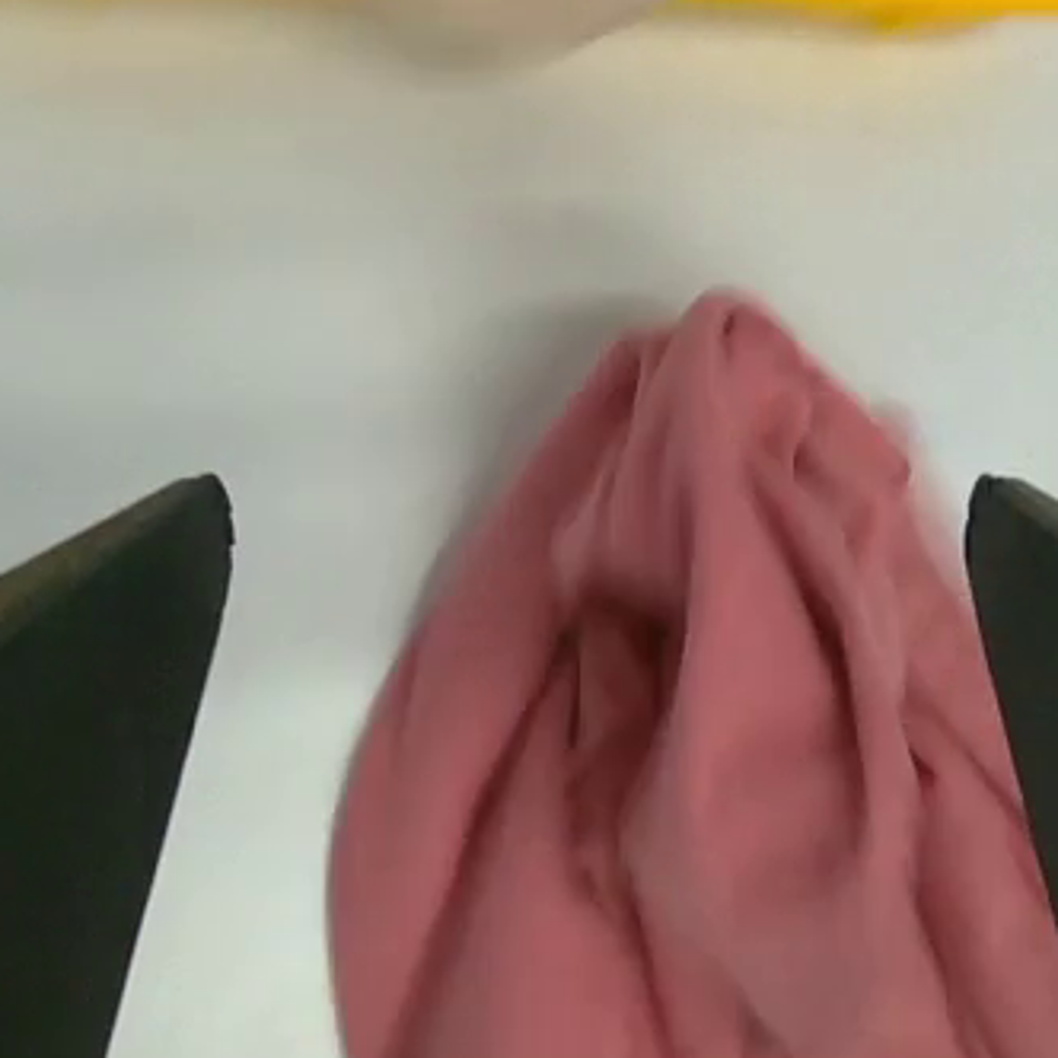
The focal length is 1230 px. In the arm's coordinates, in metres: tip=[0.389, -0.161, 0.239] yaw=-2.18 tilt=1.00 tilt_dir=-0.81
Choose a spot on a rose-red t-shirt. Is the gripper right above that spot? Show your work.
Rose-red t-shirt: pixel (699, 852)
Spot straight below the gripper: (356, 500)
Offset right in the image ≈ 0.068 m
Offset up in the image ≈ -0.080 m
Image right, in the arm's axes = (cos(yaw), sin(yaw)) = (cos(-2.18), sin(-2.18)) = (-0.572, -0.820)
Image up, in the arm's axes = (-sin(yaw), cos(yaw)) = (0.820, -0.572)
Move = offset right × image right + offset up × image up = 0.068 × (-0.572, -0.820) + (-0.080) × (0.820, -0.572) = (-0.104, -0.010) m
Target = tip + move = (0.389, -0.161) + (-0.104, -0.010) = (0.285, -0.171) m
Distance to move = √((-0.104)² + (-0.010)²) = 0.104 m
Lined up (within 0.02 m)? 0.104 ≥ 0.02, so no
